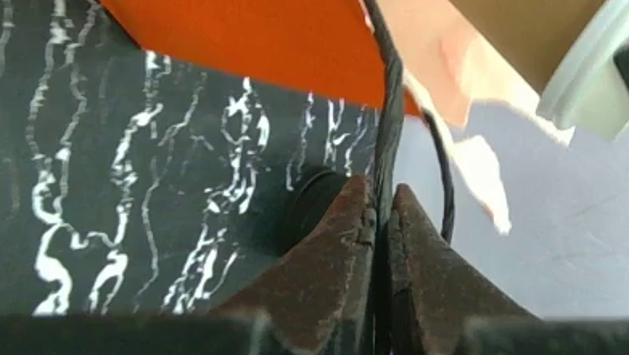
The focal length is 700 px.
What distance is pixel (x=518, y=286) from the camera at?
It's 70.2 centimeters away.
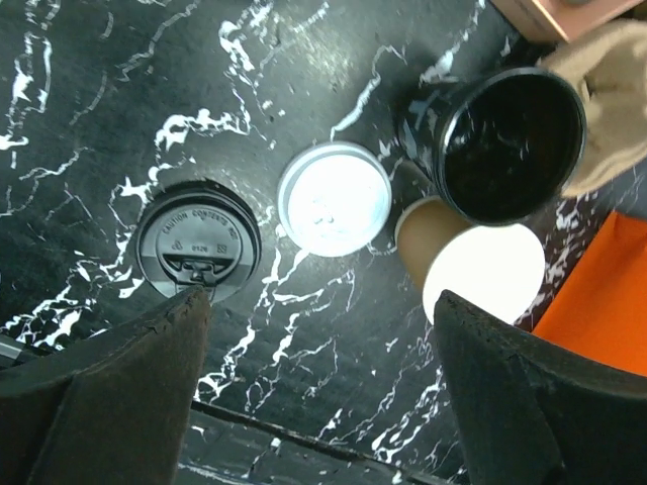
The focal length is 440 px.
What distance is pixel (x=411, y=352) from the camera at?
It's 42.4 centimeters away.
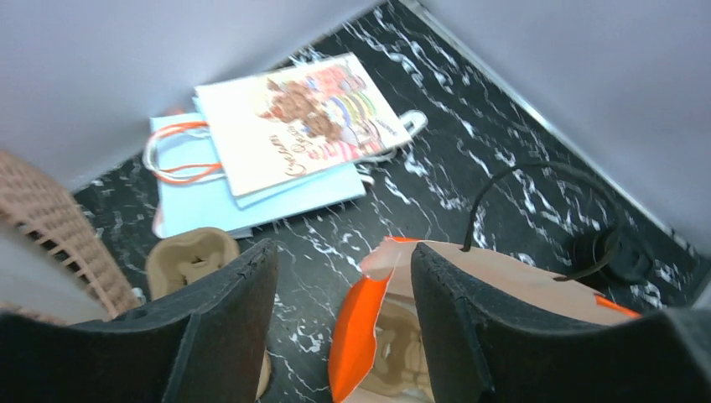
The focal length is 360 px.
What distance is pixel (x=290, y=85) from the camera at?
It's 58.2 centimeters away.
